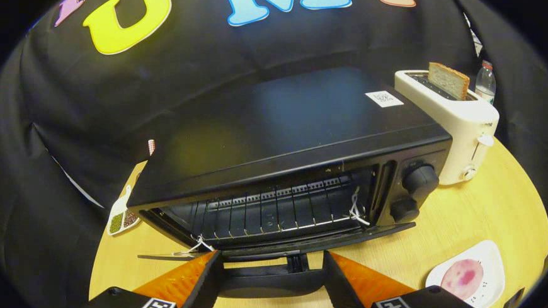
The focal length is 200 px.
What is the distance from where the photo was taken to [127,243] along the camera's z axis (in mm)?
327

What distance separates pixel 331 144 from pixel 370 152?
0.033 meters

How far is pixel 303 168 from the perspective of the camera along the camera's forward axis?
143mm

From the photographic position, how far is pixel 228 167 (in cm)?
17.0

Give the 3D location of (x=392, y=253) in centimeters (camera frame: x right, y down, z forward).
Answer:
(16.9, 15.6, 21.5)

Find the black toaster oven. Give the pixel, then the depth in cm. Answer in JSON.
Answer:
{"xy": [296, 150], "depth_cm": 16.0}

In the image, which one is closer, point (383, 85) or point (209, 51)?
point (383, 85)

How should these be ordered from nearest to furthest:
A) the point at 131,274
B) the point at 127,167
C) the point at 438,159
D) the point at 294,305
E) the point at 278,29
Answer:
the point at 438,159, the point at 294,305, the point at 131,274, the point at 278,29, the point at 127,167

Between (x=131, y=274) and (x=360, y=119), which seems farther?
(x=131, y=274)

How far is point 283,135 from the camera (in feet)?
0.597

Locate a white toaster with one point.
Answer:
(456, 126)

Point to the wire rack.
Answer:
(271,208)

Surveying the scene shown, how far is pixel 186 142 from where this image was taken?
23.6cm

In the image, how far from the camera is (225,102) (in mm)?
299

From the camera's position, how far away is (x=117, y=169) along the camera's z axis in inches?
22.81

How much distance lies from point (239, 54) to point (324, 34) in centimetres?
23.7

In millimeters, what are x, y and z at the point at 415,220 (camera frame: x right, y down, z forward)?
(224, 115, 245)

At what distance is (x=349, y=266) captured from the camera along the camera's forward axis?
105 mm

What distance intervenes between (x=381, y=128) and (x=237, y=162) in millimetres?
127

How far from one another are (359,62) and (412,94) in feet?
0.983

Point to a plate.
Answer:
[488, 257]
